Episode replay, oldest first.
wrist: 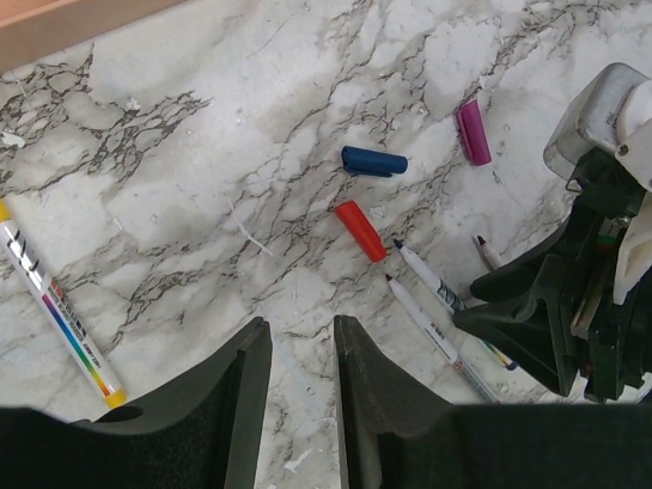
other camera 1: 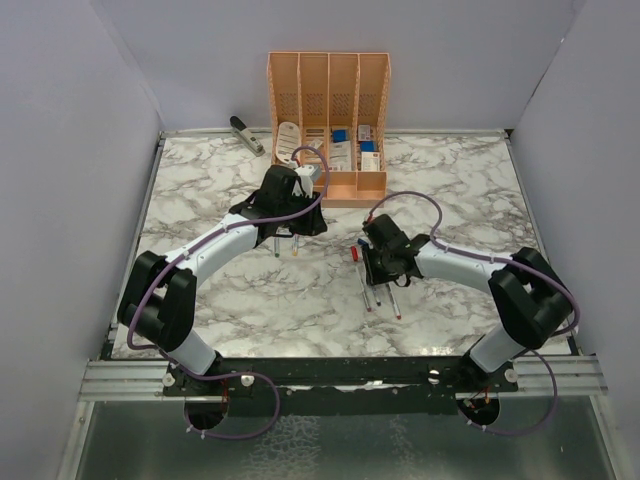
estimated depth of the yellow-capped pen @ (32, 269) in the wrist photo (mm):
209
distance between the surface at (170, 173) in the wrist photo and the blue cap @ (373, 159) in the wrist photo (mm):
114
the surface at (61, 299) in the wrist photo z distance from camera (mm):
213
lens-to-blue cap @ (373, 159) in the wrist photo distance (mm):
277
